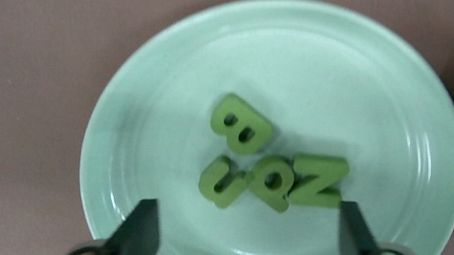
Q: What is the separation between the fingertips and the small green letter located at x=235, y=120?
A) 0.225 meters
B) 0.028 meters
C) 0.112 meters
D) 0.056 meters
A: D
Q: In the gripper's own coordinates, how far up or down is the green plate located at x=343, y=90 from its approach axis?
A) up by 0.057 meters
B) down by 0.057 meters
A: A
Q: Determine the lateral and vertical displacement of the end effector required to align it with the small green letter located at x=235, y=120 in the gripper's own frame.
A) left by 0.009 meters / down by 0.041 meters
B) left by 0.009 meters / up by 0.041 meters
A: B
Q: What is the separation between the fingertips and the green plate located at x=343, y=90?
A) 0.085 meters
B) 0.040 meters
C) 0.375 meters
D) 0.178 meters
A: A
